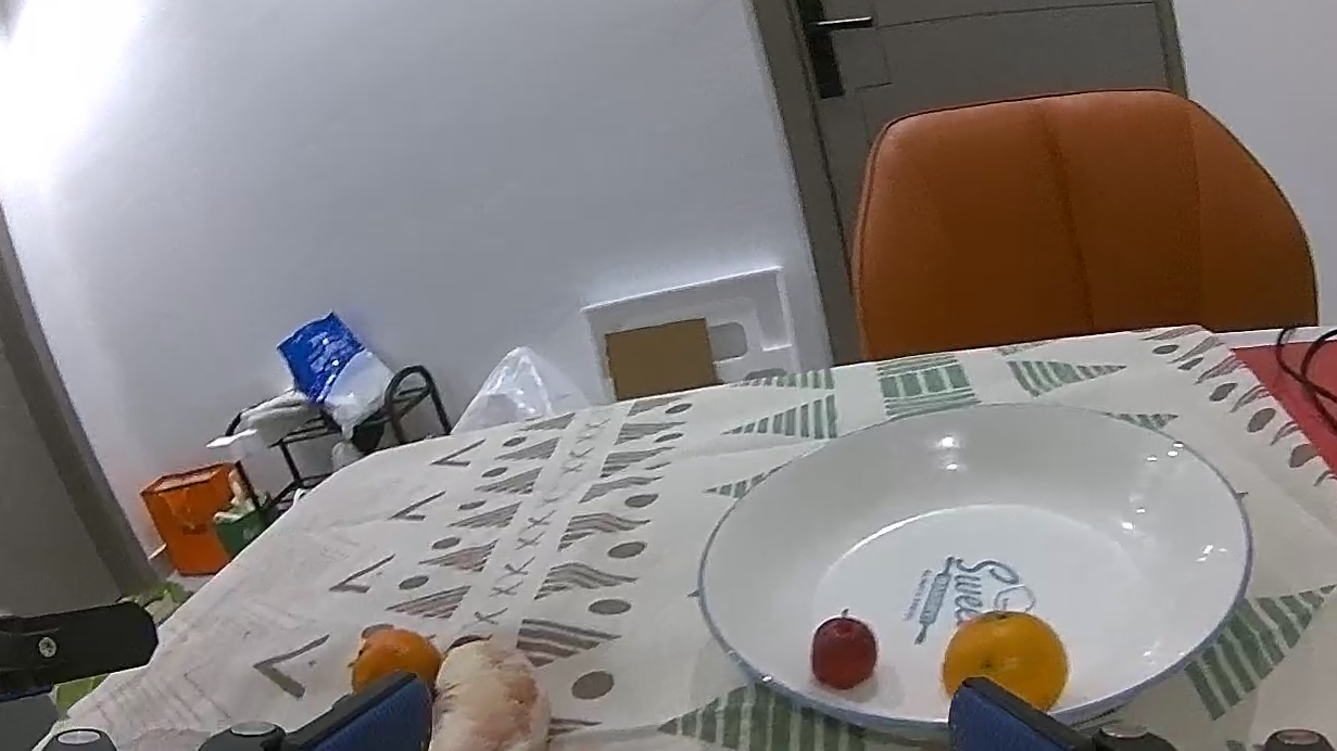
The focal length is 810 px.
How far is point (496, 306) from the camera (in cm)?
190.4
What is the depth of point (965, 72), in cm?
143.8
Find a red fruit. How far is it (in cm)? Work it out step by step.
Location: (846, 653)
Edges: (826, 620), (858, 684)
Span in the image = √((858 − 826)² + (684 − 620)²) = 72 px
Real span ≈ 2.5 cm
Depth = focal length × real span / span in the image = 810 × 2.5 / 72 = 28.1 cm
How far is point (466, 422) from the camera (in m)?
1.80
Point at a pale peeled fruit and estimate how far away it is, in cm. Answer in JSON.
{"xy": [490, 708], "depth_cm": 28.3}
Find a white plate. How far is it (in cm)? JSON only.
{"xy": [1087, 521], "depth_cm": 31.2}
